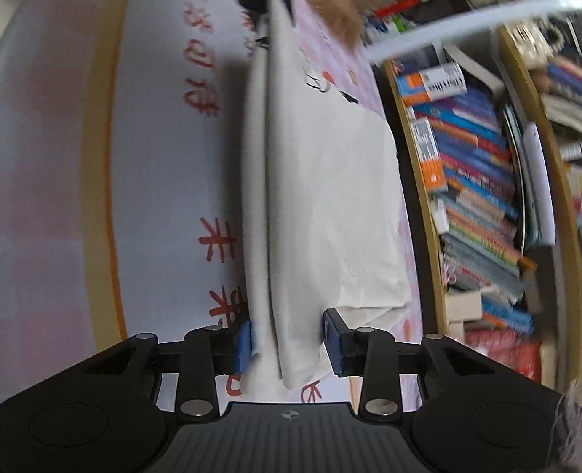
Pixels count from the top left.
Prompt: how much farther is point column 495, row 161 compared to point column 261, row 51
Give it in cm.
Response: 38.2 cm behind.

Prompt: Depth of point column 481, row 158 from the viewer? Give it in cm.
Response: I'd estimate 55.0 cm.

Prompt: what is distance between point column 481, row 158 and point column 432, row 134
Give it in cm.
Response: Close to 11.6 cm.

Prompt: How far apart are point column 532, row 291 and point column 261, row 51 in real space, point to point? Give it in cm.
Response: They're about 67.5 cm apart.

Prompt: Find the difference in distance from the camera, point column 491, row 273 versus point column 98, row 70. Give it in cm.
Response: By about 41.9 cm.

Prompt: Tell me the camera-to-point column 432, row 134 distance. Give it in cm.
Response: It's about 56.5 cm away.

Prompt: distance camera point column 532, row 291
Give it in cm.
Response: About 51.4 cm from the camera.

